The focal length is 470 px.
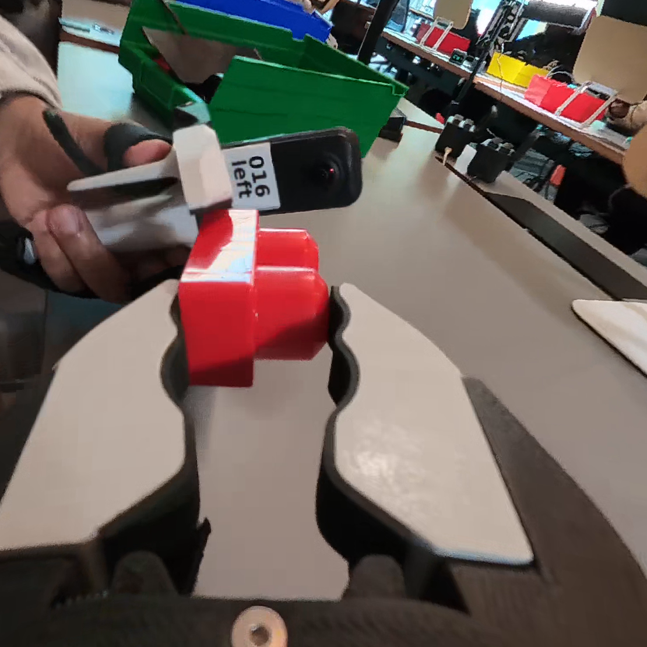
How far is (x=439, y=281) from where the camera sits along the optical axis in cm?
45.4

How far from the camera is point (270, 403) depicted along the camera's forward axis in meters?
0.258

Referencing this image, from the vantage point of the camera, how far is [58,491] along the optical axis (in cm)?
6.6

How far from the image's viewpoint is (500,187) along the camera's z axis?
81.2 cm

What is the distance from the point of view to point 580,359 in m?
0.434

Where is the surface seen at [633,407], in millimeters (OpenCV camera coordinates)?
(234, 63, 402)

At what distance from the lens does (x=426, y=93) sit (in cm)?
297.8

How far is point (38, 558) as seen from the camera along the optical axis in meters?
0.058

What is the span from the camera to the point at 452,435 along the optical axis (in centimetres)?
8.6

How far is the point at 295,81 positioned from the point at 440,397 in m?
0.469

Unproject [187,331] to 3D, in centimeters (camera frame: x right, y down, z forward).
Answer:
(-3.5, 0.2, 11.5)

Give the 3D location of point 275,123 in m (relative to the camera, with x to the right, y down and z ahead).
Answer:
(-0.057, -0.221, 0.507)

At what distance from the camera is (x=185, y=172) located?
5.71 inches
